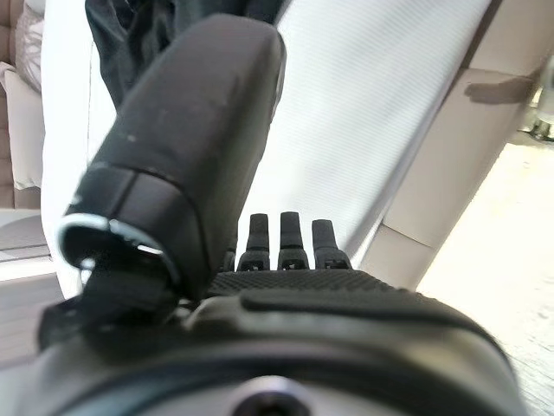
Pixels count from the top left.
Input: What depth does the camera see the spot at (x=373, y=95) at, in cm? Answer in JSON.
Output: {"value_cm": 28.4}
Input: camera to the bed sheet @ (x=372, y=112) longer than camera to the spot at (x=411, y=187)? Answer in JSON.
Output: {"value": false}
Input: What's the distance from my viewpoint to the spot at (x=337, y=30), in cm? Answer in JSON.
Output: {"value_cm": 25.8}
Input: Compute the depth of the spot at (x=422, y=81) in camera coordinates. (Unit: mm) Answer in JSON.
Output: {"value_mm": 294}
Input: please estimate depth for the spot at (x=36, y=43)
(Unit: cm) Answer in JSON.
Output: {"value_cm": 136.1}
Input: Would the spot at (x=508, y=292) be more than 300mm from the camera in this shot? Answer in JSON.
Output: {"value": true}
